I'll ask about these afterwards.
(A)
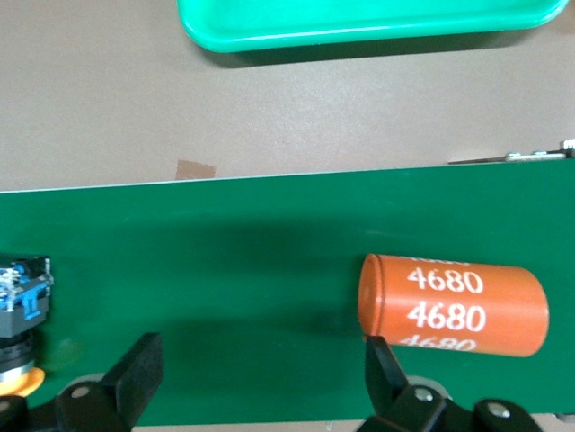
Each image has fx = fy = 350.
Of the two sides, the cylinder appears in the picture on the right.
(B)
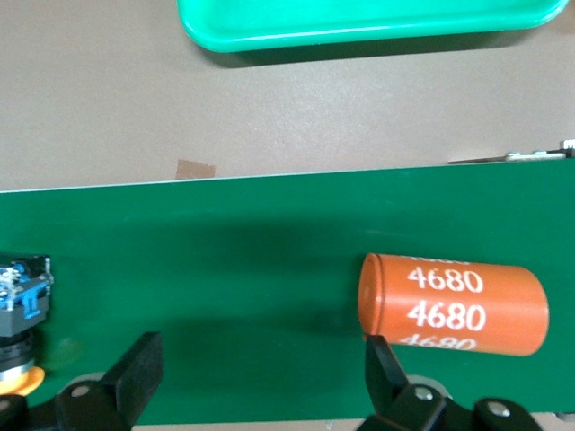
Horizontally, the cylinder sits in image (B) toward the right.
